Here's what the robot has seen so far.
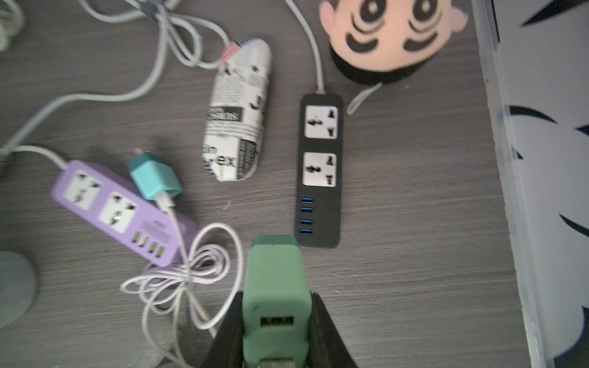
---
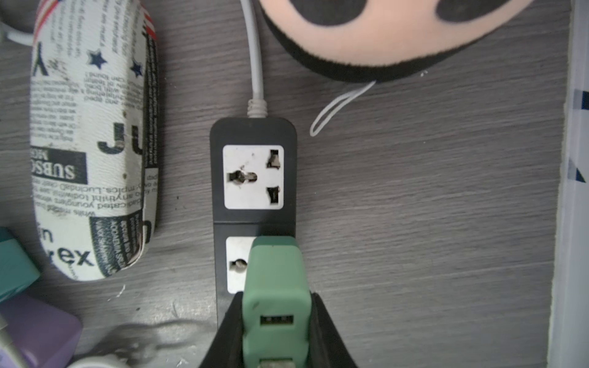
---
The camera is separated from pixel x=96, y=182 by 11.1 cm.
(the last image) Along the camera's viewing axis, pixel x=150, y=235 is 14.0 cm out.
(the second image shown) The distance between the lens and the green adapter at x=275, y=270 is 8.0 cm.
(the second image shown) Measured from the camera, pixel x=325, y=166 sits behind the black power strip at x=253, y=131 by 3.2 cm.
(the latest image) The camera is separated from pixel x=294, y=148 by 11.3 cm.
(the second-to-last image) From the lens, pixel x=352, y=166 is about 25.2 cm away.
